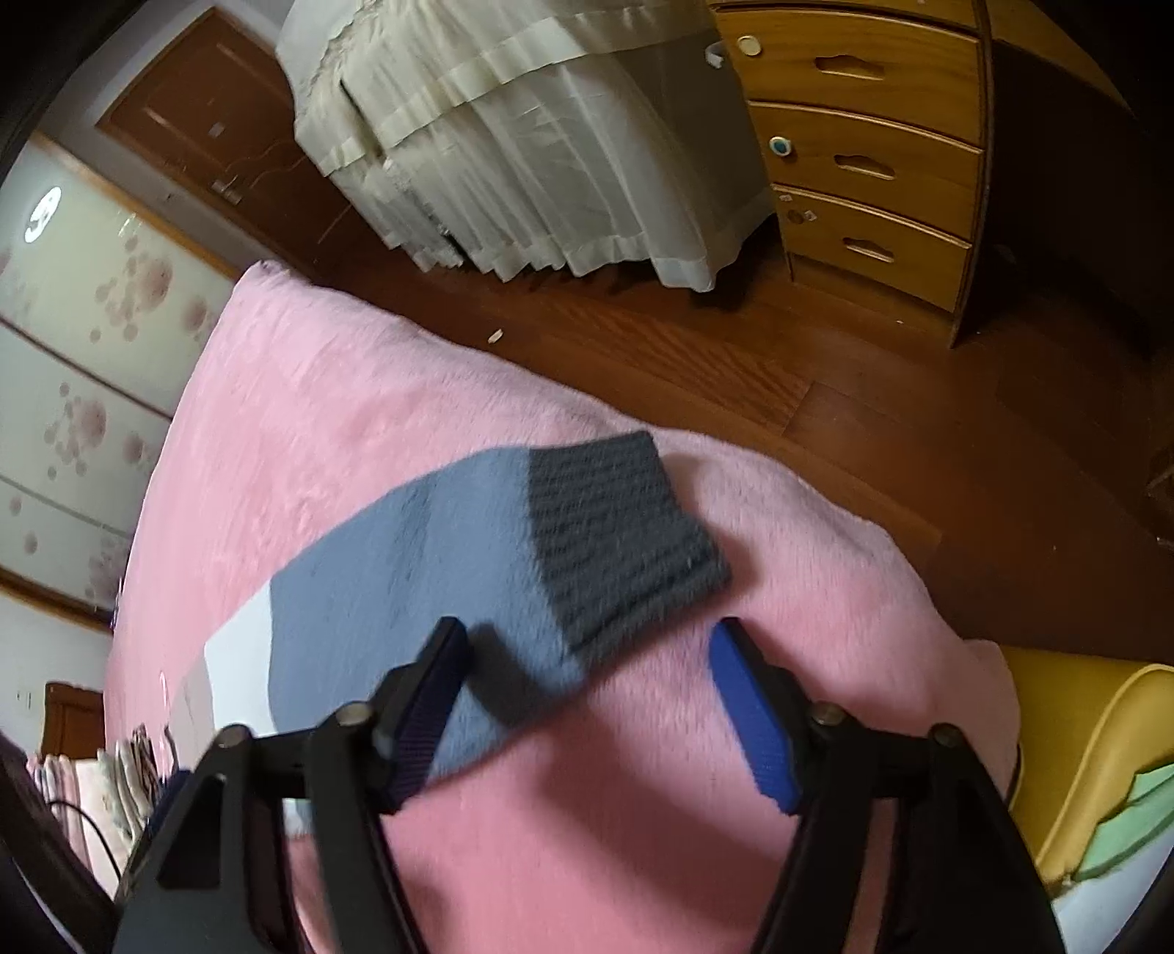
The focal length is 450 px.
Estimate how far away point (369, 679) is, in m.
0.14
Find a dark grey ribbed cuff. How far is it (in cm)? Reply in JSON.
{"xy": [625, 558], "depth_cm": 12.0}
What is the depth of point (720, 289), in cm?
78.2
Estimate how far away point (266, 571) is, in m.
0.22
